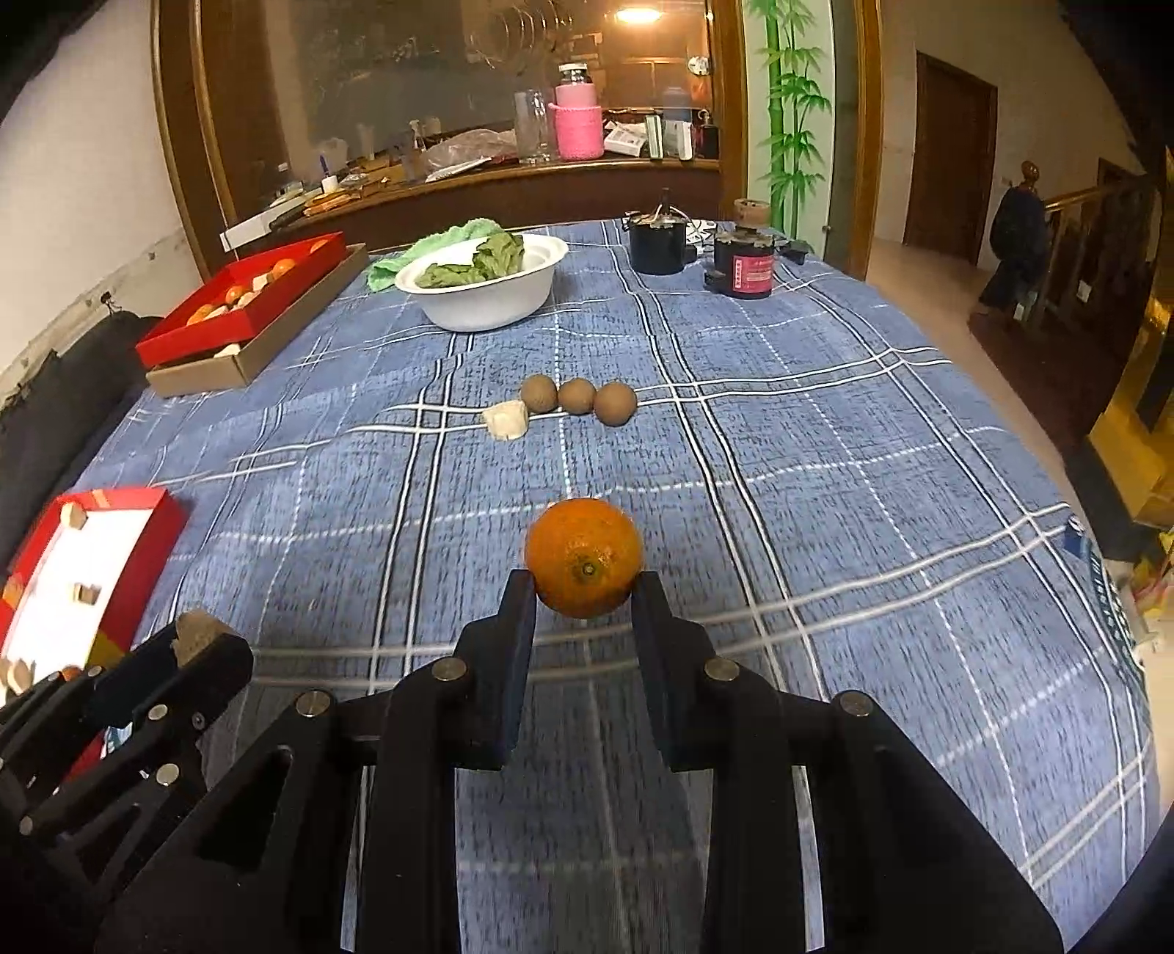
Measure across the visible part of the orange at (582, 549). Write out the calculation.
Physical span ≈ 3.2 cm
Edge pixels: (563, 501), (607, 612)
Span in the image = √((607 − 563)² + (612 − 501)²) = 119 px
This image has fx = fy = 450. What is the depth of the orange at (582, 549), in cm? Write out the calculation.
Depth = focal length × physical span / span in the image = 450 × 3.2 / 119 = 12.1 cm
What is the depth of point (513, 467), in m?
0.23
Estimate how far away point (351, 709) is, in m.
0.07
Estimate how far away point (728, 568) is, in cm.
18.0
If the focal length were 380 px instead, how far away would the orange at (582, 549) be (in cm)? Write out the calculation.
Depth = focal length × physical span / span in the image = 380 × 3.2 / 119 = 10.2 cm
